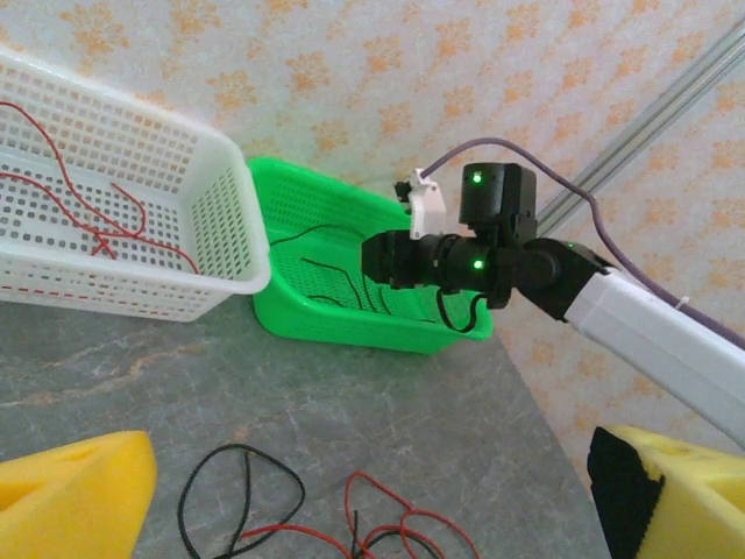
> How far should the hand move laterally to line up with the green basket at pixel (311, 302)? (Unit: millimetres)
left 63
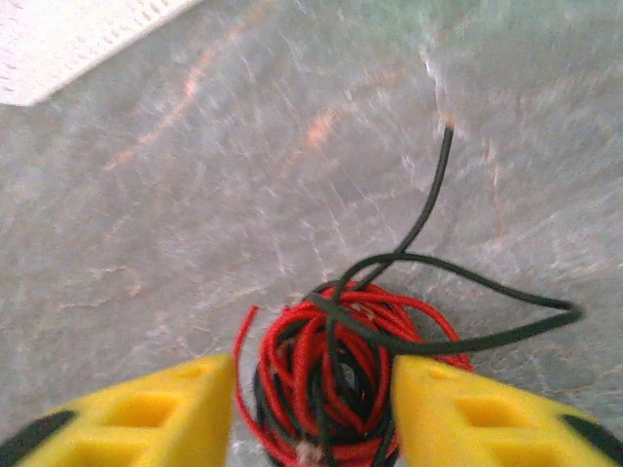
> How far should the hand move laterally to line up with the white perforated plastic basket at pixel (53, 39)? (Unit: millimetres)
left 184
